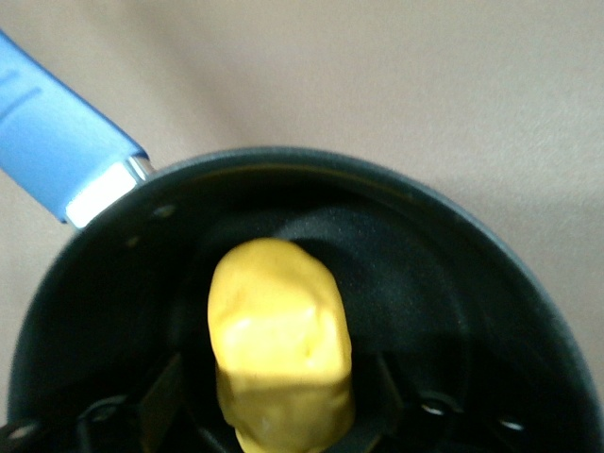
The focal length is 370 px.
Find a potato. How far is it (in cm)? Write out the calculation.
Position in the image: (279, 330)
Opposite edges: (214, 354), (349, 338)
Apparent size = sqrt((349 - 214)**2 + (354 - 338)**2) = 136 px
True size ~ 5.0 cm
Depth = focal length * true size / apparent size = 370 * 5.0 / 136 = 13.6 cm
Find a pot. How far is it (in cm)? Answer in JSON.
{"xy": [453, 283], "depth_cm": 15.9}
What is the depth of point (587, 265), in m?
0.158
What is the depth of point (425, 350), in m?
0.168
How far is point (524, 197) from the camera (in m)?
0.162
